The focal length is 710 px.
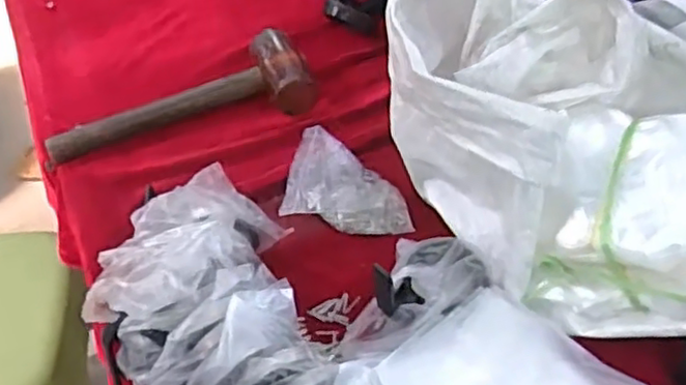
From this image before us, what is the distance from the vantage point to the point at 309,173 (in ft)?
2.34

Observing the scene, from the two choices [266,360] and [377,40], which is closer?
[266,360]

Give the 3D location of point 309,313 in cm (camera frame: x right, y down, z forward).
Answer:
(-3.0, 10.7, 62.7)

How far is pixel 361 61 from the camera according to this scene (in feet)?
2.82

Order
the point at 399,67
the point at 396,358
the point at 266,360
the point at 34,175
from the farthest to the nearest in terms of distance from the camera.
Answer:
the point at 34,175 → the point at 399,67 → the point at 396,358 → the point at 266,360

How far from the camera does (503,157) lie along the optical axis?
58.3 centimetres

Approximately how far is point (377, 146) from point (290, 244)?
0.15 meters

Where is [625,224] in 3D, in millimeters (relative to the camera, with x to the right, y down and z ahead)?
(227, 25, 568)

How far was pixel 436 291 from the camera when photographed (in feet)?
1.93

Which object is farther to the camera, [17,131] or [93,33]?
[17,131]

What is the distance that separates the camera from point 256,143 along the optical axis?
2.524 ft

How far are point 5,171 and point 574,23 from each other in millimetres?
1520

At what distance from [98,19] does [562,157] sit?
651 millimetres

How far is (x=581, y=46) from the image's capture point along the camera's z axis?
666 mm

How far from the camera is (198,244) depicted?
54.4 centimetres

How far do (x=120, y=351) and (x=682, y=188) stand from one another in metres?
0.46

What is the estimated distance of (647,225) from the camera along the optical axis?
0.56 m

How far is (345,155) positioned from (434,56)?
133mm

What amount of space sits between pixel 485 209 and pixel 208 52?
42.3cm

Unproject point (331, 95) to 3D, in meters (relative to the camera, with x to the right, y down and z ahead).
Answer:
(-0.013, -0.109, 0.794)

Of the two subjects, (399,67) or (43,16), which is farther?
(43,16)

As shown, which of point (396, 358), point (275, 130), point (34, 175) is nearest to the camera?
point (396, 358)

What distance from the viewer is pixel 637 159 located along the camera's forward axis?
593 mm
